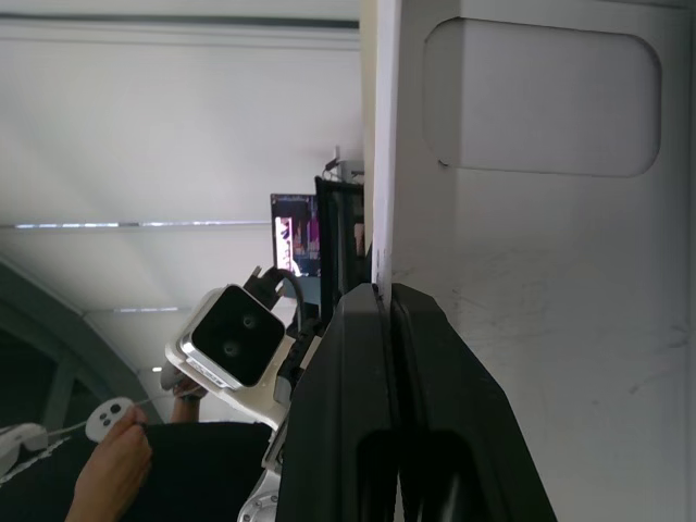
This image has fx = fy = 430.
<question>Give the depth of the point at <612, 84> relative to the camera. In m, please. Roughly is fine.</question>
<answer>0.12 m</answer>
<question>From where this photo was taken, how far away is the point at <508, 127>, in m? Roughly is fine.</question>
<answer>0.12 m</answer>
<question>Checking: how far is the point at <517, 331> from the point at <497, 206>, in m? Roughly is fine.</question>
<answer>0.03 m</answer>
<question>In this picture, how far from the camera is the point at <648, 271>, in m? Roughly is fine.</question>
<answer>0.12 m</answer>
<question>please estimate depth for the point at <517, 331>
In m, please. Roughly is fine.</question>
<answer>0.12 m</answer>
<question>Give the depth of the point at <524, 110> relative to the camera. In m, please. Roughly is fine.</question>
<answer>0.12 m</answer>
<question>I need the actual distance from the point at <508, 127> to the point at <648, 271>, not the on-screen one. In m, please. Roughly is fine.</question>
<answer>0.06 m</answer>
